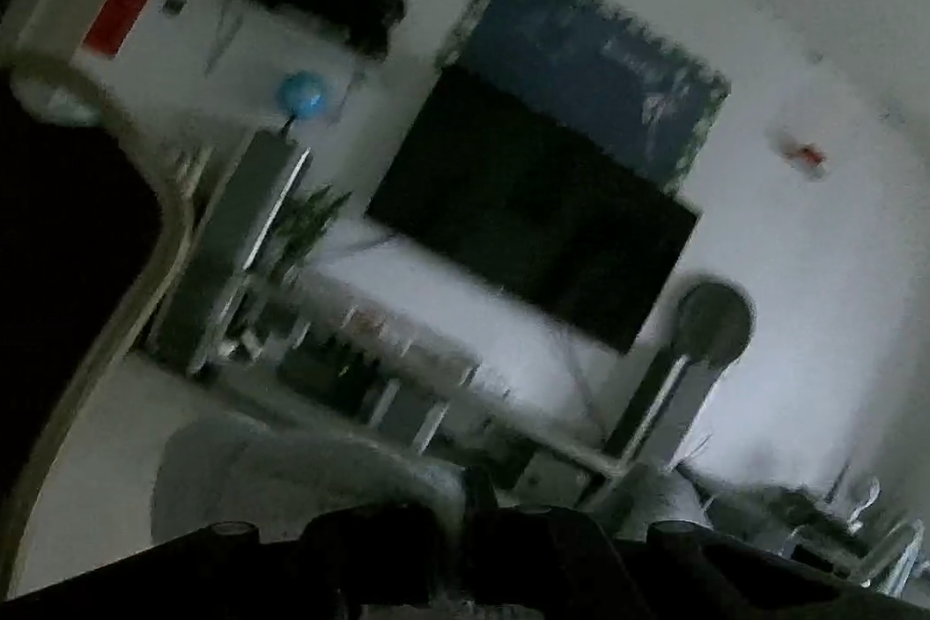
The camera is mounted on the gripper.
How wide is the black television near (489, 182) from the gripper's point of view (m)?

around 0.702 meters

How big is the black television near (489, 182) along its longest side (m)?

around 1.192 meters

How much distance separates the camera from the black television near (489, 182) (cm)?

around 249.4 centimeters

